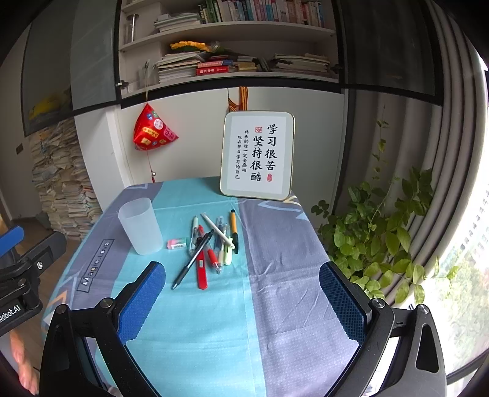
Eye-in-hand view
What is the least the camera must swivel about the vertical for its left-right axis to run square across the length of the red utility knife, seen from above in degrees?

12°

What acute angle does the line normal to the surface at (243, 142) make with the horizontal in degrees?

25°

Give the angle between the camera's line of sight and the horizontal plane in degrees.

31°

